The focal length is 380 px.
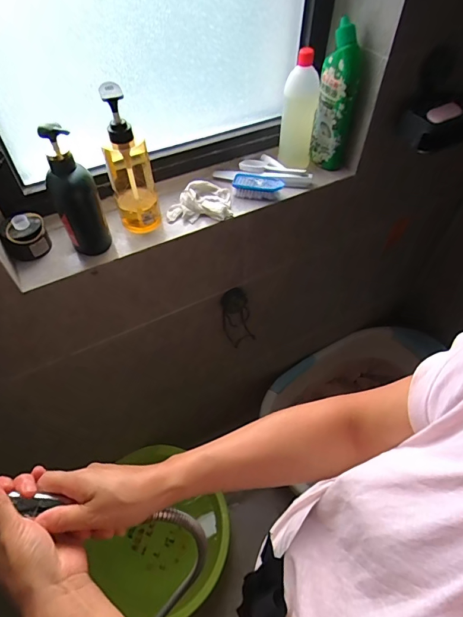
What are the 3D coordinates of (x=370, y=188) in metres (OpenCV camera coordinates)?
(0.292, -0.252, 0.799)

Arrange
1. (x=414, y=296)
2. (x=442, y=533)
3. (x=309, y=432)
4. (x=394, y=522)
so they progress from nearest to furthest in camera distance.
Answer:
1. (x=442, y=533)
2. (x=394, y=522)
3. (x=309, y=432)
4. (x=414, y=296)

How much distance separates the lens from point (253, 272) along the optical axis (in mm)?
876

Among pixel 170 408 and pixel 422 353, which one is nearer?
pixel 170 408

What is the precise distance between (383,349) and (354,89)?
104.7 centimetres

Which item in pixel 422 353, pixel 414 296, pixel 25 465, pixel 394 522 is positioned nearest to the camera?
pixel 394 522

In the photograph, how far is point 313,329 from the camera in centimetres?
130.8

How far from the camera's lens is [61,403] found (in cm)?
83.9

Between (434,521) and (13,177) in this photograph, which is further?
(13,177)

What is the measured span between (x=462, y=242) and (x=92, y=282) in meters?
1.065

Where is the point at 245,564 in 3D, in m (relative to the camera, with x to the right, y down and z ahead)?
(0.042, 0.769, 1.144)

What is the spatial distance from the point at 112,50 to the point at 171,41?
9.0 centimetres

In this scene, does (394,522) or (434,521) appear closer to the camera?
(434,521)

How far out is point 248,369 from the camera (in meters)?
1.256

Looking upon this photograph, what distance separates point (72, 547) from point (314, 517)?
0.227m

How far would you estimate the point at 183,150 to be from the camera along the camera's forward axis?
71.3 centimetres

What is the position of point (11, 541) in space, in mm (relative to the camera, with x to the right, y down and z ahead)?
(-176, 187, 306)

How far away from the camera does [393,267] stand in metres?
1.189

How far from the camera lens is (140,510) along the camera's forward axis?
34.8 cm

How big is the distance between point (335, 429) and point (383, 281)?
0.995 meters

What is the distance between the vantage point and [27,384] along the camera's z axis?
736mm

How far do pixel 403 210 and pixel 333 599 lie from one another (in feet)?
2.796

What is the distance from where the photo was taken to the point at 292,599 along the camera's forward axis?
346mm
